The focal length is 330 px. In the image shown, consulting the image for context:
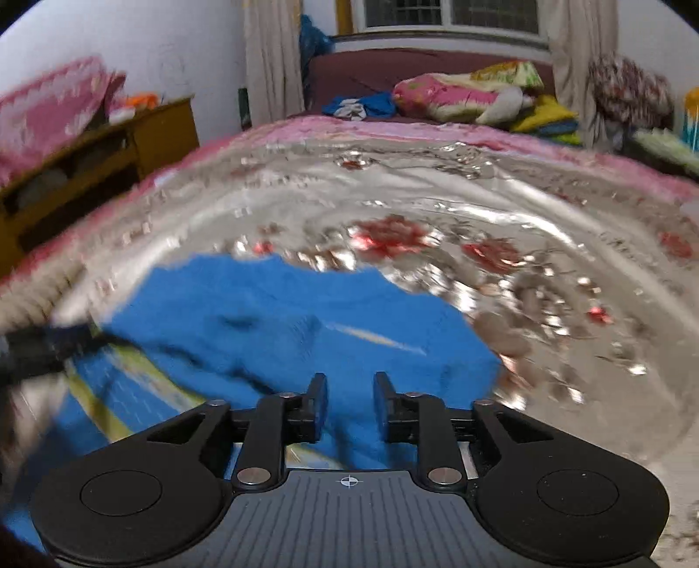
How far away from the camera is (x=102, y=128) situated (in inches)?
34.39

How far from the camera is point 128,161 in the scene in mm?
1023

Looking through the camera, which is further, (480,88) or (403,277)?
(480,88)

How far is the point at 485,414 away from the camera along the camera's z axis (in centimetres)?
7.9

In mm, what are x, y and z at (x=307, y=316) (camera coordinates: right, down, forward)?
(-35, 12, 260)

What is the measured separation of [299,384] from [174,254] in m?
0.313

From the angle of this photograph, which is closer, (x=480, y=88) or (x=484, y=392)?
(x=484, y=392)

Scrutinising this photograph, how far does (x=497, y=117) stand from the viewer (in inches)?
46.93

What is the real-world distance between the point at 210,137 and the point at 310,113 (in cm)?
74.3

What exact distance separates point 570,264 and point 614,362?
0.159m

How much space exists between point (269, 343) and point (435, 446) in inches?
7.45

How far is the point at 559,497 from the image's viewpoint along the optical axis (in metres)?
0.042

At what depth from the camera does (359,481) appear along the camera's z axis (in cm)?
5.5

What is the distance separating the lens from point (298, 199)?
509mm

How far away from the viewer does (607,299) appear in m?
0.292

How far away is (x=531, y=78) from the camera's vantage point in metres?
1.157

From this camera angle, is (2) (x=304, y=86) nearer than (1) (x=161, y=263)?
No

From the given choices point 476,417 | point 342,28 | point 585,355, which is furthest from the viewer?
point 342,28

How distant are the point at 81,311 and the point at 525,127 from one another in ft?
5.610

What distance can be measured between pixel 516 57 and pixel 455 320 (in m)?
2.001

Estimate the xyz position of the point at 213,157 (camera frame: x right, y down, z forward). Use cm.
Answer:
(-42.0, -44.1, 86.9)

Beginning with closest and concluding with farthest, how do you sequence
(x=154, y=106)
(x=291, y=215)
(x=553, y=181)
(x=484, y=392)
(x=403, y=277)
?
(x=484, y=392) < (x=403, y=277) < (x=291, y=215) < (x=553, y=181) < (x=154, y=106)

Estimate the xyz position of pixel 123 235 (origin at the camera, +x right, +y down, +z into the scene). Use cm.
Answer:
(-44.1, -12.9, 51.1)
